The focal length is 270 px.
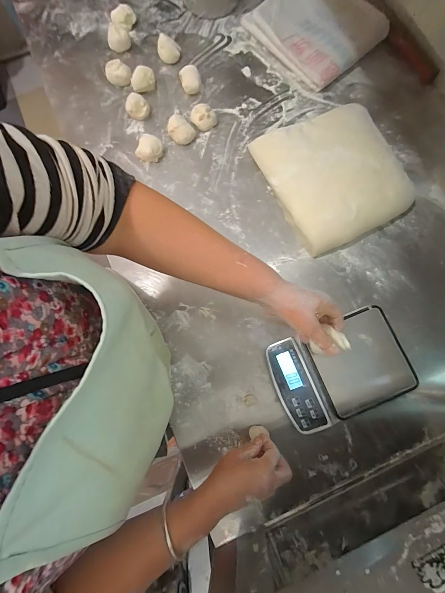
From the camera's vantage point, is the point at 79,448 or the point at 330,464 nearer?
the point at 79,448

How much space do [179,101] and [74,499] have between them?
0.716 m

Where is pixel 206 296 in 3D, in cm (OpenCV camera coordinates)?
(-2.7, 0.2, 52.4)

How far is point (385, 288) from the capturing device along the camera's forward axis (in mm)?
506

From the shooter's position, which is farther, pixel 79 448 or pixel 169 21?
pixel 169 21

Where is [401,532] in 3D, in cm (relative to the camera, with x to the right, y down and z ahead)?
(16.0, 21.1, 22.9)

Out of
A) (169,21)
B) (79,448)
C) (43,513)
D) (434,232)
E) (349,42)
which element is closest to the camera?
(43,513)

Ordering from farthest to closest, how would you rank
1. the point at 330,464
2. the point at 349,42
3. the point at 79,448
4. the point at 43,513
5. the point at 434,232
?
1. the point at 349,42
2. the point at 434,232
3. the point at 330,464
4. the point at 79,448
5. the point at 43,513

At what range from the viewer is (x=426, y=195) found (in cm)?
53.3

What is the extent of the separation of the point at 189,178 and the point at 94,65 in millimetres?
342

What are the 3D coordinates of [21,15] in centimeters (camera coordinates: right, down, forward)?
(-46.1, -64.8, 68.5)

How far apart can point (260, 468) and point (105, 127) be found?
718mm

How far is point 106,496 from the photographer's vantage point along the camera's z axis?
0.654 ft

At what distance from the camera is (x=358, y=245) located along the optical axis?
20.75 inches

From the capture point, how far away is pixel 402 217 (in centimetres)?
53.5

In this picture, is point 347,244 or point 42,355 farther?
point 347,244

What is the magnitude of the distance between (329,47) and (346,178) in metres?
0.340

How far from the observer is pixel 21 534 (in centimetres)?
15.1

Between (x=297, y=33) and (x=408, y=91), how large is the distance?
0.271 meters

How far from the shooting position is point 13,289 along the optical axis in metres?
0.180

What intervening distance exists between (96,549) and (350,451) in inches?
15.21

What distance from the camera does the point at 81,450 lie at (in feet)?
0.617

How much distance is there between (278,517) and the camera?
433 mm
